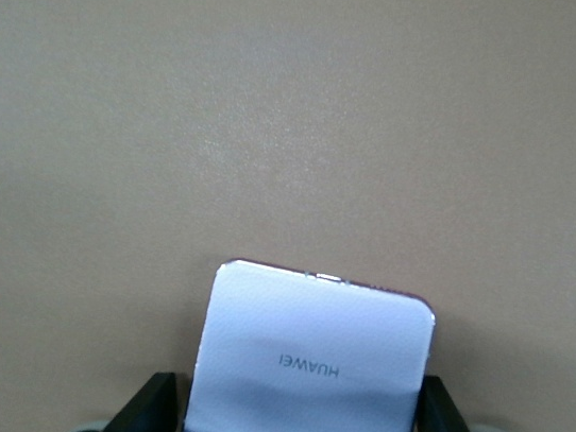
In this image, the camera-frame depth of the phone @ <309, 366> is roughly 13.2 cm.
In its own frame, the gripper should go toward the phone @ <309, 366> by 0.5 cm to the right and 2.1 cm up.
